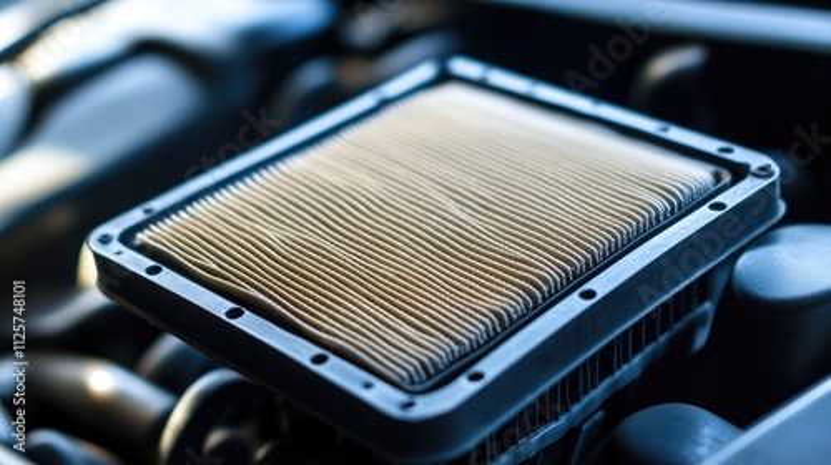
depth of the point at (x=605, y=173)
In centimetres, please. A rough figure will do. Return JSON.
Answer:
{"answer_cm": 90}
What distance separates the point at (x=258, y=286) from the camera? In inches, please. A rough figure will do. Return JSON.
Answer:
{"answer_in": 33}
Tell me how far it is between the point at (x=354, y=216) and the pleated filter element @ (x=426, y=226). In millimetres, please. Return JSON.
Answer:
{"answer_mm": 40}
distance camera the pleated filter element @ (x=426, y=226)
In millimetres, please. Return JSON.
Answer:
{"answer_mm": 868}
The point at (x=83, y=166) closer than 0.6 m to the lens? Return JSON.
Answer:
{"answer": false}
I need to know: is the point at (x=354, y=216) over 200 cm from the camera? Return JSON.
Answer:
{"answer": false}
